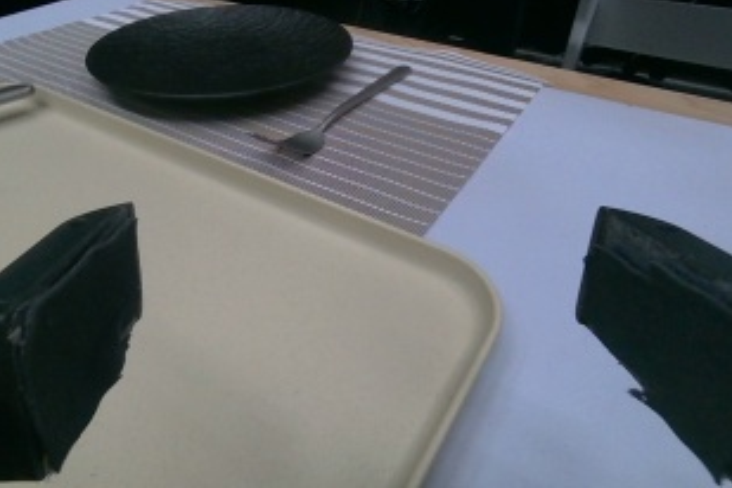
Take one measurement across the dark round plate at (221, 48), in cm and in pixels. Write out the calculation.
True span ~ 20.5 cm
Edge pixels: (86, 64), (352, 40)
Span in the image = sqrt((352 - 86)**2 + (64 - 40)**2) = 267 px
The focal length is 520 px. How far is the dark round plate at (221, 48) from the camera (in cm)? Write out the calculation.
Distance from the camera = focal length * true span / span in the image = 520 * 20.5 / 267 = 39.9 cm
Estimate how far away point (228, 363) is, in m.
0.191
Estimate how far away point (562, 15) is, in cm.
154.5
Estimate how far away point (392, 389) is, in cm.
18.1
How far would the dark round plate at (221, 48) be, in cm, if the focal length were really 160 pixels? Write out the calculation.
Distance from the camera = focal length * true span / span in the image = 160 * 20.5 / 267 = 12.3 cm
